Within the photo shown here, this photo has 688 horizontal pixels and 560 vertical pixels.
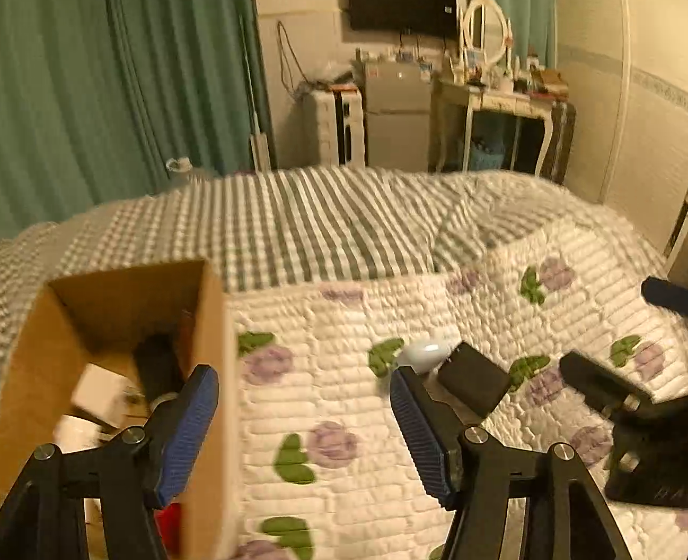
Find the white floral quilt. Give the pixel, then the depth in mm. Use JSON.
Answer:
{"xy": [358, 455], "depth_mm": 249}

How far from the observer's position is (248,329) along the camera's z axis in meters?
0.312

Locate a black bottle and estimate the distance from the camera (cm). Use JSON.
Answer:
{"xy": [158, 365], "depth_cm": 26.9}

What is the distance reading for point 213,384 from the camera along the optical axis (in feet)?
0.345

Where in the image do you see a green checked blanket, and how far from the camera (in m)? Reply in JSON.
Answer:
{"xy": [294, 232], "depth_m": 0.400}

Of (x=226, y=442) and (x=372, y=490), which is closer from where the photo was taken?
(x=226, y=442)

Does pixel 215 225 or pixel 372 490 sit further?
pixel 215 225

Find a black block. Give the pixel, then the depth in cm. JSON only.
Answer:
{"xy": [474, 381], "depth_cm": 26.5}

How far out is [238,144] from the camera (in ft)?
6.550

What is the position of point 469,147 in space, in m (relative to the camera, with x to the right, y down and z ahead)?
(0.799, -0.816, 1.812)

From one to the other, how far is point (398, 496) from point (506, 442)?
111mm

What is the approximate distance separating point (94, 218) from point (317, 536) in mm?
586

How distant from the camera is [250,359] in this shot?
0.964 ft

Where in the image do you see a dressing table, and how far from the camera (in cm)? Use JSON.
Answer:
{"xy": [501, 100], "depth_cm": 159.3}

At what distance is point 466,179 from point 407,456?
1.624 feet

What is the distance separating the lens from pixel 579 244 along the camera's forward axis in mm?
317

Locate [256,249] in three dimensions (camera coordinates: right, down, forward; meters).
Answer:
(-0.105, -0.037, 0.384)

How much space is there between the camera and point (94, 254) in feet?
1.223

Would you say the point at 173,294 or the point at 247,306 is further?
the point at 247,306

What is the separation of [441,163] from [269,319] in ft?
7.138

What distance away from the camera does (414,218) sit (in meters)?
0.454

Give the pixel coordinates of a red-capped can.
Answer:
[169, 526]

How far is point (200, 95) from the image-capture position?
1.708 m
